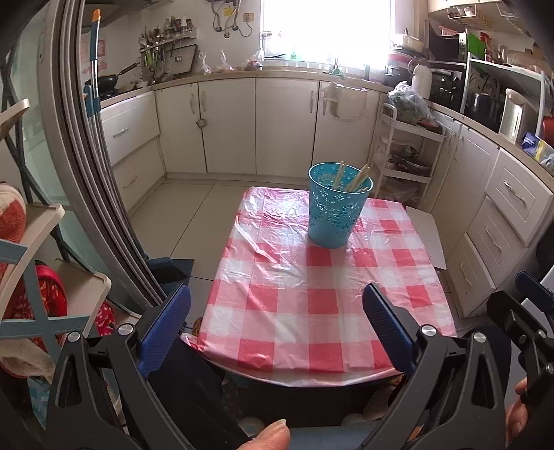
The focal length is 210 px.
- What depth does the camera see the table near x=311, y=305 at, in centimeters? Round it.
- 36 cm
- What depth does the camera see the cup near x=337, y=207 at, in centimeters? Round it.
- 39 cm
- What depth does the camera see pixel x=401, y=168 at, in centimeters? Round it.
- 102 cm
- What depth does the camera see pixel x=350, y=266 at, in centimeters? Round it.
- 44 cm
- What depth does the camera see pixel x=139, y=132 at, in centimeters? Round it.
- 105 cm
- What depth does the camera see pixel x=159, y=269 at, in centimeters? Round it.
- 67 cm
